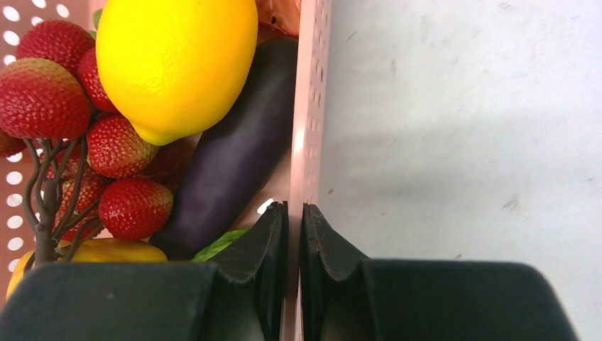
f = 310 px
(1) How far does the camera sit from the spot at pixel column 434, row 131? (in inches) Answer in JSON.
Solution: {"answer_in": 8.7}
(2) What's the range from the camera to the spot at pixel column 265, row 249? (in inches) Answer in JSON.
Solution: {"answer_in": 3.4}
(3) Please compute the straight-line distance between the spot at pixel column 224, row 45 and the spot at pixel column 265, row 249. (in inches) Answer in JSON.
Solution: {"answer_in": 3.5}
(4) The spot at pixel column 585, row 199 is how far from the camera? (in inches) Answer in JSON.
Solution: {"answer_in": 8.5}
(5) Based on this photo, what's the distance between the spot at pixel column 91, row 271 and the spot at pixel column 47, row 232? (in inches) Answer in JSON.
Solution: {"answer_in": 6.1}
